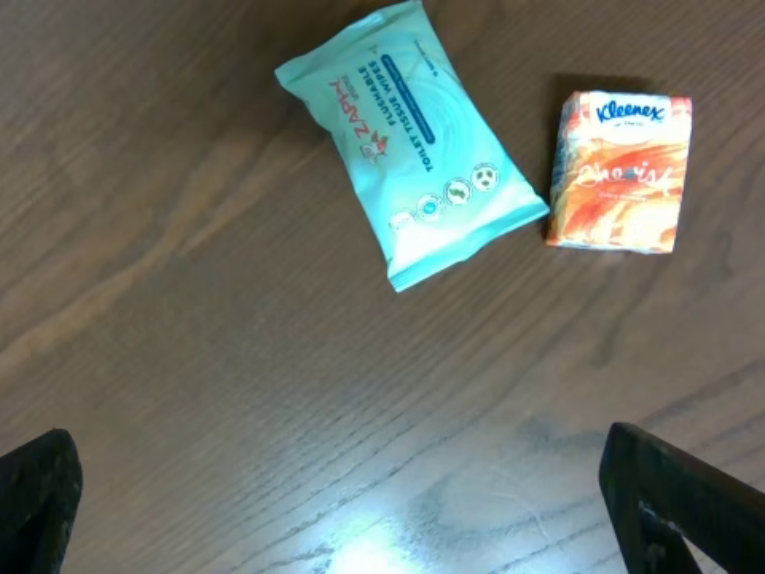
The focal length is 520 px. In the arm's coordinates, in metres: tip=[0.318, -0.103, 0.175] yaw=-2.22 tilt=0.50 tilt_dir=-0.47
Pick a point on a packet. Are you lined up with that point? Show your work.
Packet: pixel (625, 129)
Where the gripper would land: (366, 372)
Gap right in the picture ≈ 0.121 m
Gap up in the picture ≈ 0.117 m
Picture right, in the arm's axes = (cos(yaw), sin(yaw)) = (cos(-2.22), sin(-2.22)) = (-0.605, -0.797)
Picture up, in the arm's axes = (-sin(yaw), cos(yaw)) = (0.797, -0.605)
Move = gap right × picture right + gap up × picture up = 0.121 × (-0.605, -0.797) + 0.117 × (0.797, -0.605) = (0.020, -0.167) m
Target = tip + move = (0.318, -0.103) + (0.020, -0.167) = (0.338, -0.270) m
Distance to move = √(0.020² + (-0.167)²) = 0.168 m
Lined up (within 0.02 m)? 0.168 ≥ 0.02, so no
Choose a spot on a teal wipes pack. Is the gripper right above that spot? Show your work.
Teal wipes pack: pixel (443, 192)
Where the gripper would land: (366, 372)
Gap right in the picture ≈ 0.039 m
Gap up in the picture ≈ 0.090 m
Picture right, in the arm's axes = (cos(yaw), sin(yaw)) = (cos(-2.22), sin(-2.22)) = (-0.605, -0.797)
Picture up, in the arm's axes = (-sin(yaw), cos(yaw)) = (0.797, -0.605)
Move = gap right × picture right + gap up × picture up = 0.039 × (-0.605, -0.797) + 0.090 × (0.797, -0.605) = (0.048, -0.086) m
Target = tip + move = (0.318, -0.103) + (0.048, -0.086) = (0.366, -0.189) m
Distance to move = √(0.048² + (-0.086)²) = 0.098 m
Lined up (within 0.02 m)? 0.098 ≥ 0.02, so no
